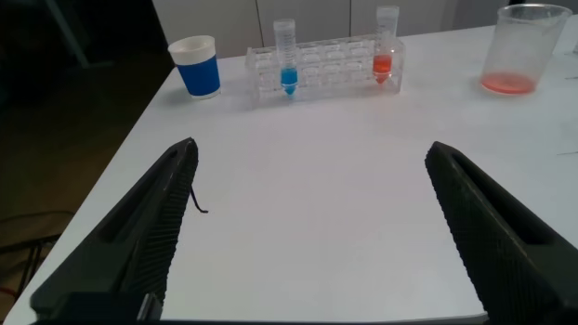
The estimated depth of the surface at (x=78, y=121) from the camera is 2181 millimetres.
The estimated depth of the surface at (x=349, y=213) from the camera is 310 millimetres.
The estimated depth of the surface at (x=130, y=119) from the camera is 2110 millimetres.
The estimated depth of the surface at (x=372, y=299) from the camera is 243 millimetres.
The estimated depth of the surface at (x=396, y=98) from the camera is 462 millimetres.
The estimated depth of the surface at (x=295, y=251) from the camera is 283 millimetres.
